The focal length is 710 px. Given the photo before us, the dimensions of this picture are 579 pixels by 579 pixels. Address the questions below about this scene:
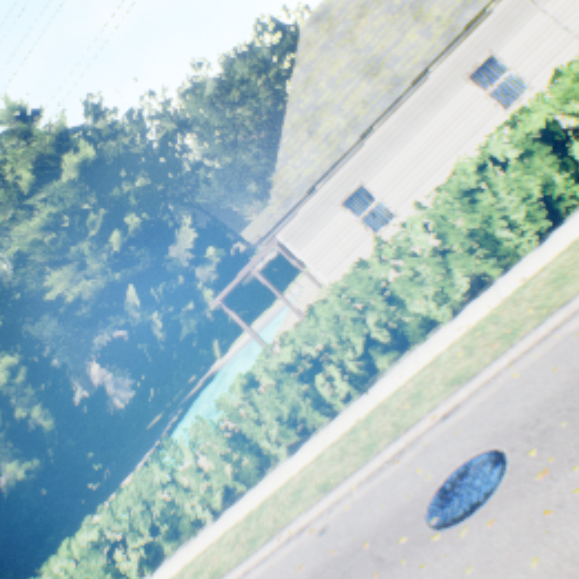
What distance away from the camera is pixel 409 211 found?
881 inches

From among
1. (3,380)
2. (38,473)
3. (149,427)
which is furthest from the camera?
(149,427)

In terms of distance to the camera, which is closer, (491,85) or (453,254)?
(453,254)

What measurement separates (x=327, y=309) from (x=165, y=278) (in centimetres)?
3858

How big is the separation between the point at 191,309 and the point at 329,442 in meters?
36.6

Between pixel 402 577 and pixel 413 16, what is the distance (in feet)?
59.6

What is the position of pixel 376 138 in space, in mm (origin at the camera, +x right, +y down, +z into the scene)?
(2407, -4593, 21905)

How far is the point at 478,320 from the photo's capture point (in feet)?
40.3

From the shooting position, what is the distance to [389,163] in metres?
22.1

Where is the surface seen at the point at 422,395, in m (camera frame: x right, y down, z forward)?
(1.85, 1.53, 11.52)

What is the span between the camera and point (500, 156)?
12839 mm

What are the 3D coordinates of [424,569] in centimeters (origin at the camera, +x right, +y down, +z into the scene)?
(124, 274, 786)

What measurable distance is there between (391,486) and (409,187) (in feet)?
44.3

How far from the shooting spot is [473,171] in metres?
12.8

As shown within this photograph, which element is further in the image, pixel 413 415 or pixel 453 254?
pixel 453 254

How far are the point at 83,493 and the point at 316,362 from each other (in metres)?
31.7

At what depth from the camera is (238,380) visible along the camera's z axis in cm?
1466

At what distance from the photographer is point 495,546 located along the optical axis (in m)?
7.24

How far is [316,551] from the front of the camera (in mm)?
10370

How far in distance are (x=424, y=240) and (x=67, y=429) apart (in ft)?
129

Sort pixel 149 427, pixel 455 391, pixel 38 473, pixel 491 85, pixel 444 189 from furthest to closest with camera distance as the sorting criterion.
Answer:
pixel 149 427
pixel 38 473
pixel 491 85
pixel 444 189
pixel 455 391

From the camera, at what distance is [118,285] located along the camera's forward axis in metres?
49.5

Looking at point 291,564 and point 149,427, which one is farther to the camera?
point 149,427
